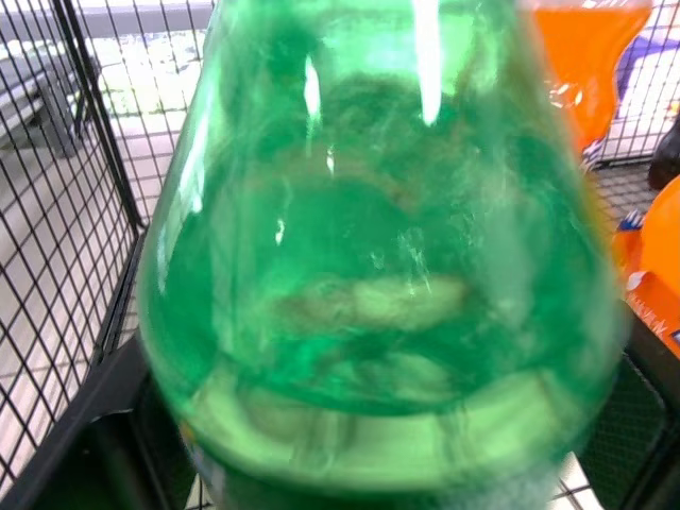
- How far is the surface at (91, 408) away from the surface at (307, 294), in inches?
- 1.4 in
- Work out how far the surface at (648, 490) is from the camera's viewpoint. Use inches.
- 2.4 in
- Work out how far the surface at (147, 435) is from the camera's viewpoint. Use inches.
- 2.5 in
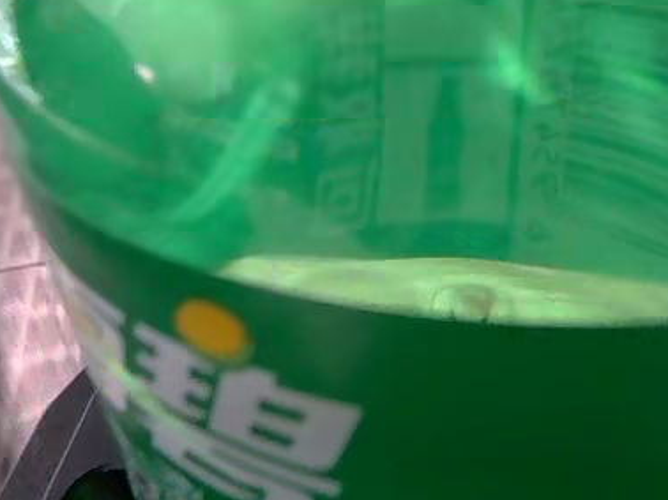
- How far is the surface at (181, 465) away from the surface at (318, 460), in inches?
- 0.6 in
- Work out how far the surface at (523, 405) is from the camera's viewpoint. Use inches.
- 1.7 in
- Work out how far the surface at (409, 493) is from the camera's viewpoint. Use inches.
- 2.0 in
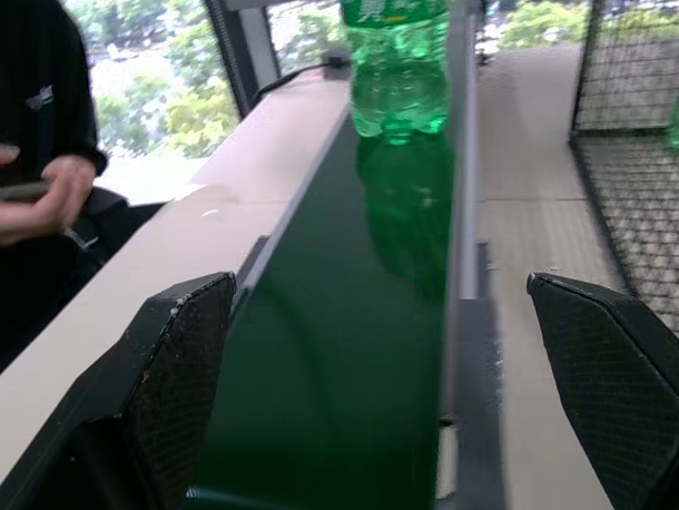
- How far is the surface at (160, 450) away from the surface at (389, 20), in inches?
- 9.1 in
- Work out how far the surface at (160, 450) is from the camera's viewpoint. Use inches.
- 2.5 in
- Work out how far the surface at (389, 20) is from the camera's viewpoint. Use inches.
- 9.0 in
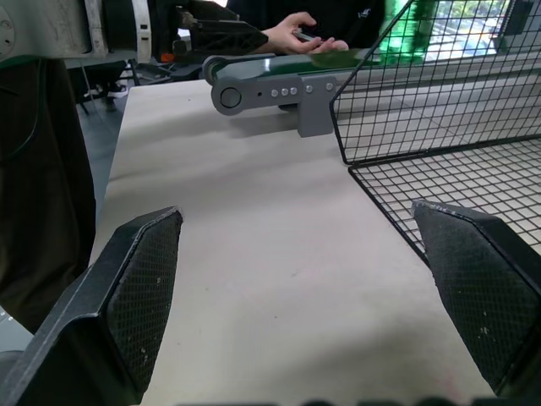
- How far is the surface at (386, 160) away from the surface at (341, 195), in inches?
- 3.3 in
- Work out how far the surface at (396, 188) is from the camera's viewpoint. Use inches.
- 12.0 in
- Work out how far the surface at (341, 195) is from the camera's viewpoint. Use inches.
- 11.8 in
